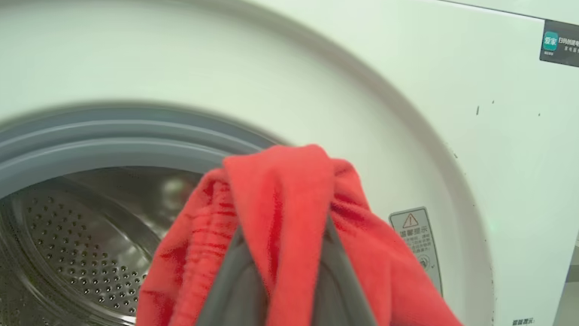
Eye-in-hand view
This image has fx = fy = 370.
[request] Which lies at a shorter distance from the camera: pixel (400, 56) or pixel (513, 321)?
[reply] pixel (400, 56)
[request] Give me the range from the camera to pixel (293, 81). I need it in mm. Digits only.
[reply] 194
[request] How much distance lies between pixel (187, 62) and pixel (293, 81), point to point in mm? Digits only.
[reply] 55
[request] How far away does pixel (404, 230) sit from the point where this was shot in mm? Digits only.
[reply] 240
